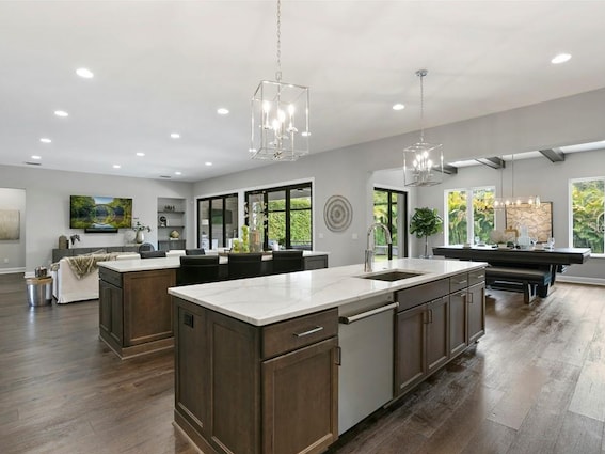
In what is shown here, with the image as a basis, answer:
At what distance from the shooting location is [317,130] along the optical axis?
550 cm

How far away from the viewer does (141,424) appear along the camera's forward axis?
216 cm

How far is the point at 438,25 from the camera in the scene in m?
2.57

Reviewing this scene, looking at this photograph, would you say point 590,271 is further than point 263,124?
Yes

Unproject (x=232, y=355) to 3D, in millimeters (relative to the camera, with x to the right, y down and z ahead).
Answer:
(-346, 629, 1615)

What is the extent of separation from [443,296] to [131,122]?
493 centimetres

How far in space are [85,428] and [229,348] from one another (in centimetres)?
132

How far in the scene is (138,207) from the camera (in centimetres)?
1048

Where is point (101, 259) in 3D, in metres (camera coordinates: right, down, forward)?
(-3.53, 0.56, 5.82)

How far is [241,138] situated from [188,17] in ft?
11.4

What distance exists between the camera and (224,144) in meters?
6.36

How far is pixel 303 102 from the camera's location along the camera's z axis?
4246 millimetres

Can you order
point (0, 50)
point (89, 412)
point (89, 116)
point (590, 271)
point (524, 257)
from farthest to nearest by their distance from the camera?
1. point (590, 271)
2. point (524, 257)
3. point (89, 116)
4. point (0, 50)
5. point (89, 412)

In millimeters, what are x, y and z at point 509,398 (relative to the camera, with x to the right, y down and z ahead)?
(1562, 1295, 2446)

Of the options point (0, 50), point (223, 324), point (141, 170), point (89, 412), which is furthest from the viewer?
point (141, 170)

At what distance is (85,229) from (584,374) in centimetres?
1110

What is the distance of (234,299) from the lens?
1.80 m

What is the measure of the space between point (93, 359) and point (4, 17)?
2.97m

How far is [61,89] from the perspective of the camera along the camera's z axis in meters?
3.79

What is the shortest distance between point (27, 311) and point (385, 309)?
18.5 ft

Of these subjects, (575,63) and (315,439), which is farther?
(575,63)

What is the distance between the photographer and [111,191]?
10017 mm

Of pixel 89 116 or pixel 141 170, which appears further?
pixel 141 170
